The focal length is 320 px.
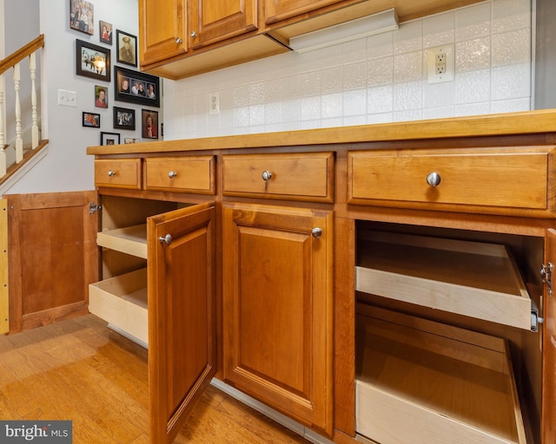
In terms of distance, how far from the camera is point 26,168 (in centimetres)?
221

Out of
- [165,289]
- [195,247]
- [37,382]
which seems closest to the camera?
[165,289]

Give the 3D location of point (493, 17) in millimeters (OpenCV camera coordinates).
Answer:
(759, -720, 1141)

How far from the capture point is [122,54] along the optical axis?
2.86 metres

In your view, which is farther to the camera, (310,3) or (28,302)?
(28,302)

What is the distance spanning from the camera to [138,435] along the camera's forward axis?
112 centimetres

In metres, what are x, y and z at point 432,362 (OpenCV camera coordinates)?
(0.55, 0.50, 1.16)

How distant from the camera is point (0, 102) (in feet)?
6.72

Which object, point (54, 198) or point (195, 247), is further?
point (54, 198)

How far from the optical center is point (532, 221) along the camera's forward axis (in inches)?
26.0

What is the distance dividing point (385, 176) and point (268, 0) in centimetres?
95

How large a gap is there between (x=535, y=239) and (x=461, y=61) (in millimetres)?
711

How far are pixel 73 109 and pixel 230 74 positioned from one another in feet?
4.90

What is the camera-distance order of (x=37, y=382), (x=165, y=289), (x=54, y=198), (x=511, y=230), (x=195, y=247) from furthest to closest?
(x=54, y=198)
(x=37, y=382)
(x=195, y=247)
(x=165, y=289)
(x=511, y=230)

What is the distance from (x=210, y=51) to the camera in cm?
156

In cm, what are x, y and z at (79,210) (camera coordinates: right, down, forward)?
(-106, -6, 172)

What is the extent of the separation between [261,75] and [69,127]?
5.60 ft

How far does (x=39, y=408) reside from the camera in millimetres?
1237

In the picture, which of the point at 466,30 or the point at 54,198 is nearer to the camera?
the point at 466,30

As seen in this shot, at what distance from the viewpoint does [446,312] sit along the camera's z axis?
1288mm

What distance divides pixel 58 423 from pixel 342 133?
1389 millimetres

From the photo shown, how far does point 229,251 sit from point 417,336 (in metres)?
0.84

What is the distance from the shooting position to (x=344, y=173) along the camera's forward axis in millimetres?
874
